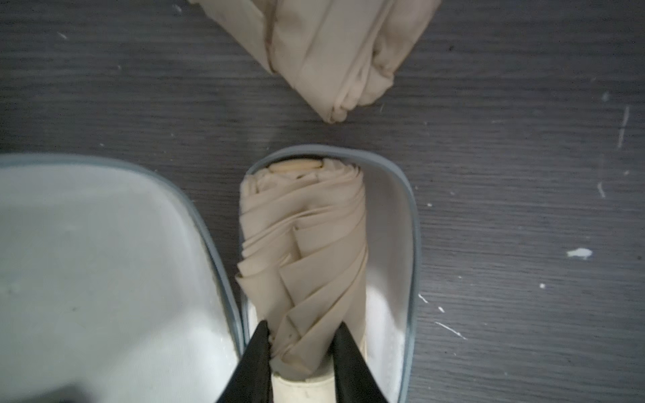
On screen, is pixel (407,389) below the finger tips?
Yes
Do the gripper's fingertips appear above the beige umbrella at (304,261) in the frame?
No
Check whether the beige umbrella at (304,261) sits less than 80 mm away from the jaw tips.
Yes
